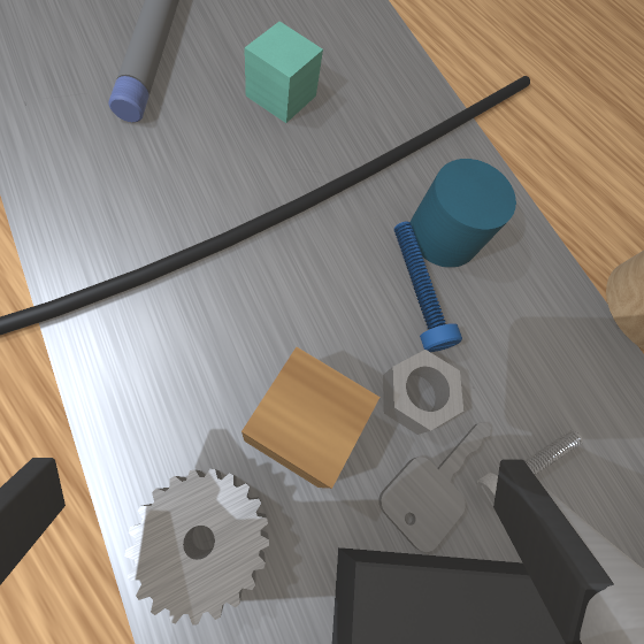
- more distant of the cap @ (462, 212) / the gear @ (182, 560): The cap
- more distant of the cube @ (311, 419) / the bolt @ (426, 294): The bolt
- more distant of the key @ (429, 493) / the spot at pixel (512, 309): The spot at pixel (512, 309)
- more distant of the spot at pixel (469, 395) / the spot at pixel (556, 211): The spot at pixel (556, 211)
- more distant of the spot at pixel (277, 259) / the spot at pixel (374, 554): The spot at pixel (277, 259)
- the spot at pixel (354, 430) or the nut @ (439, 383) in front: The spot at pixel (354, 430)
